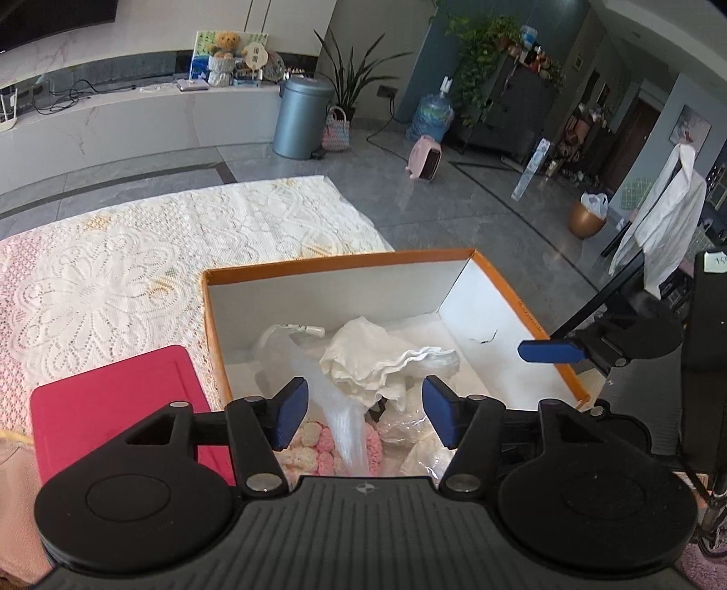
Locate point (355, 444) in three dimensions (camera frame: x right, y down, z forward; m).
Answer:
(-0.007, 0.105, 0.238)

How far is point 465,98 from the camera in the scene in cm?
220.2

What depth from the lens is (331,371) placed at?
0.270 m

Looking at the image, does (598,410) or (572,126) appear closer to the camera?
(598,410)

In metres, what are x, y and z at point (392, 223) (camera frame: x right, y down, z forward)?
(0.113, -0.331, 1.386)

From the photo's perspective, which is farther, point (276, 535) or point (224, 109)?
point (224, 109)

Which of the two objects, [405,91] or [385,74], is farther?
[405,91]

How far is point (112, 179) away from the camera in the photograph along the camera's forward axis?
1.085 meters

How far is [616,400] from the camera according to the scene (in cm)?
13.1

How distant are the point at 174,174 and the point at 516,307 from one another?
4.711 feet

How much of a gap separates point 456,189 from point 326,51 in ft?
3.751

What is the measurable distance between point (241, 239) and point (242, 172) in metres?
1.113

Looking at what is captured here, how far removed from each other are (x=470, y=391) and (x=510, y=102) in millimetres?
2804

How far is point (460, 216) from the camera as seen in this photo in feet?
5.402

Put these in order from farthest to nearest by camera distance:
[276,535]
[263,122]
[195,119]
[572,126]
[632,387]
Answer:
[572,126] → [263,122] → [195,119] → [632,387] → [276,535]

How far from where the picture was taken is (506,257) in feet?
4.973

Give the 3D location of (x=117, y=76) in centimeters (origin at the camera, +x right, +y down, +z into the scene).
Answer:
(-120.1, -110.3, 101.8)

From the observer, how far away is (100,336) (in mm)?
270

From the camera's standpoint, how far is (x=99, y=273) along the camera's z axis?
12.44 inches

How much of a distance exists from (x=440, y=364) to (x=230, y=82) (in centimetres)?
170.6

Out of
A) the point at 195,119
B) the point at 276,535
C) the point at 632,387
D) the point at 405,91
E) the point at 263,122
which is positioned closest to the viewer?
the point at 276,535

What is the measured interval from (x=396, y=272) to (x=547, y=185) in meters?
3.299

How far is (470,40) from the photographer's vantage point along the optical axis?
183.3 cm
